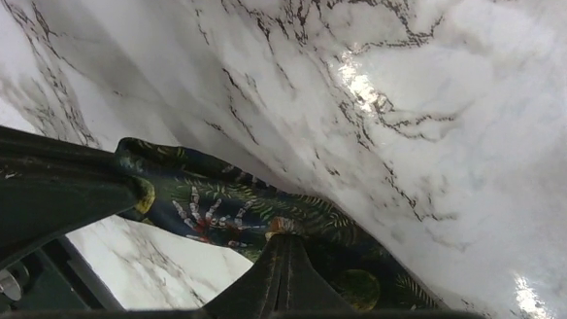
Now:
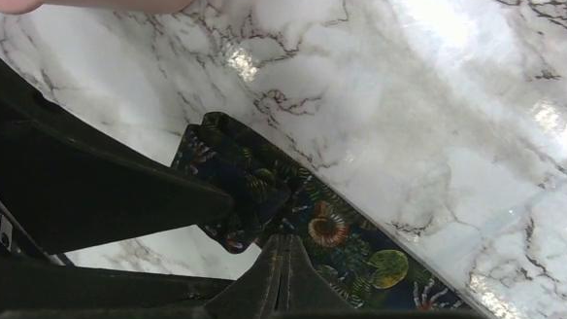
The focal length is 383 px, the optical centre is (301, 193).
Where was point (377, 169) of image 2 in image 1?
[519, 240]
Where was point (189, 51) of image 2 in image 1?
[248, 8]
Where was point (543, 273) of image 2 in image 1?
out of view
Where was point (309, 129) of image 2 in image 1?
[422, 162]
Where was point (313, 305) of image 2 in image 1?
on the gripper
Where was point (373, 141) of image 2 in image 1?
[525, 200]
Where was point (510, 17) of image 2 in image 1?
out of view
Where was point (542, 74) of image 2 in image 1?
out of view
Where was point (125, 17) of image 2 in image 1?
out of view
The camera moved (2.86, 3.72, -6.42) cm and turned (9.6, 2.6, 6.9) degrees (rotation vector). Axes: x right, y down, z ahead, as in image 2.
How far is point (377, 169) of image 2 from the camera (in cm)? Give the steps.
Match in image 1: (519, 240)
Lens distortion: small
Corrected for the turn = (519, 240) rotated by (-9.6, -2.6, -6.9) degrees = (510, 279)
Shift in x = 510 - 377 = 133 px
Pixels from centre = 510 - 301 = 209 px
Depth = (focal length * move right - pixels from centre * move ahead) / shift = (383 * 2.86 - 209 * (-6.42)) / 133 = (1095.38 - (-1341.78)) / 133 = 2437.16 / 133 = 18.3 cm
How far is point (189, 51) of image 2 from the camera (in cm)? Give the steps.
Match in image 1: (248, 8)
Lens distortion: small
Corrected for the turn = (248, 8) rotated by (-9.6, -2.6, -6.9) degrees = (217, 89)
Shift in y = 89 - 51 = 38 px
Pixels from centre = 89 - 193 = -104 px
Depth = (focal length * move down - pixels from centre * move ahead) / shift = (383 * 3.72 - (-104) * (-6.42)) / 38 = (1424.76 - 667.68) / 38 = 757.08 / 38 = 19.9 cm
